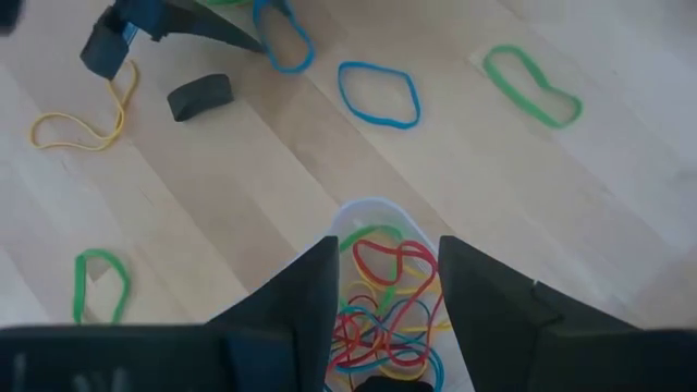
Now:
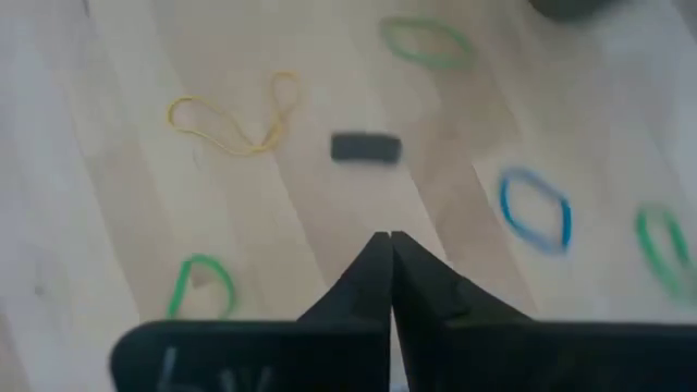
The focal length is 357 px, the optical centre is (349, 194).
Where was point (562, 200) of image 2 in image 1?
[404, 76]
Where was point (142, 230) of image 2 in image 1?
[36, 245]
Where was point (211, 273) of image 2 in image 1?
[104, 262]
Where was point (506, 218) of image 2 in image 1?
[354, 113]
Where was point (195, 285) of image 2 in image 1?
[93, 278]
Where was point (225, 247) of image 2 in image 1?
[110, 235]
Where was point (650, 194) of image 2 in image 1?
[491, 37]
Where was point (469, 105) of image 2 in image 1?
[288, 23]
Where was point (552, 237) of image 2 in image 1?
[406, 116]
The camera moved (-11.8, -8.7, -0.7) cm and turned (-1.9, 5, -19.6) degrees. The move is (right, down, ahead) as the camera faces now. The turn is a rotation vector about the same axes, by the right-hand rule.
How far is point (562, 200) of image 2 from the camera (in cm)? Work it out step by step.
In image 1: (404, 76)
Lens distortion: small
Without the rotation = (404, 76) rotated by (1.9, -5, 19.6) degrees = (412, 85)
Parallax in x = 412 - 562 = -150 px
Pixels from centre = 412 - 349 = 63 px
Depth = (focal length * move right - pixels from centre * move ahead) / parallax = (357 * (-11.8) - 63 * (-0.7)) / (-150) = (-4212.6 - (-44.1)) / (-150) = -4168.5 / (-150) = 27.8 cm
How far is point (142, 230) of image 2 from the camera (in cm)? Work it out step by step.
In image 1: (36, 245)
Lens distortion: small
Without the rotation = (36, 245) rotated by (1.9, -5, 19.6) degrees = (-21, 114)
Parallax in x = -21 - 142 = -163 px
Pixels from centre = -21 - 349 = -370 px
Depth = (focal length * move right - pixels from centre * move ahead) / parallax = (357 * (-11.8) - (-370) * (-0.7)) / (-163) = (-4212.6 - 259) / (-163) = -4471.6 / (-163) = 27.4 cm
